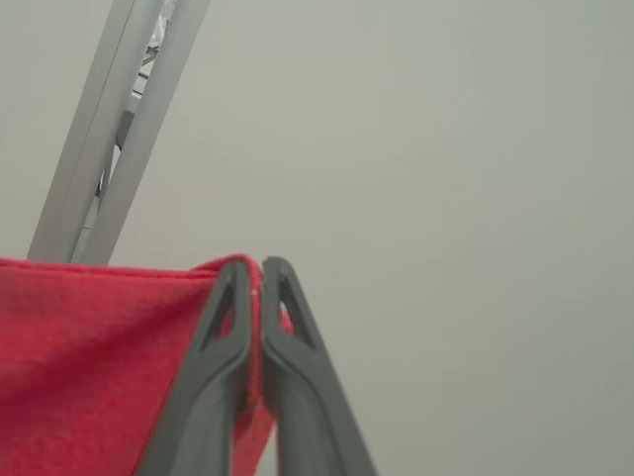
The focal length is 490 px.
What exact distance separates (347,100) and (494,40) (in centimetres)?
11.4

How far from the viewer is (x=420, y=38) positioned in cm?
39.0

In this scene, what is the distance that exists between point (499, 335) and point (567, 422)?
0.078 m

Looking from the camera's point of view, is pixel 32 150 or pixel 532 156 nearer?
pixel 532 156

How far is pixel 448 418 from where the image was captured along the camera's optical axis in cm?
40.3

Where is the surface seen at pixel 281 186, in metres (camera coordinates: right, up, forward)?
(-0.032, 0.044, 0.417)

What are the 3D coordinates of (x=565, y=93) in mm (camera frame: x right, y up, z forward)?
(177, 104, 375)

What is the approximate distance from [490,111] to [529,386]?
209mm

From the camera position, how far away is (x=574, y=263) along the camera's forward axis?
381 millimetres

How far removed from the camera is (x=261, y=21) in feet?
1.376

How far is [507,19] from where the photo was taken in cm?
37.8

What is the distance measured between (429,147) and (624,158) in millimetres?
132

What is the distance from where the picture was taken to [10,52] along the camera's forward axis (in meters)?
0.428

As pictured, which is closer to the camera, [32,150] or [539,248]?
[539,248]

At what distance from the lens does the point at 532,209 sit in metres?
0.384

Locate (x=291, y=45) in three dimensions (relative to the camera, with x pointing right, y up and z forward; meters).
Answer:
(-0.023, 0.164, 0.415)

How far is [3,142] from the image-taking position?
0.438 meters

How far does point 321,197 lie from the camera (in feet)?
1.348

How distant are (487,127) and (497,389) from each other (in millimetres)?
199

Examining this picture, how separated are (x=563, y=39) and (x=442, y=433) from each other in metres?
0.310
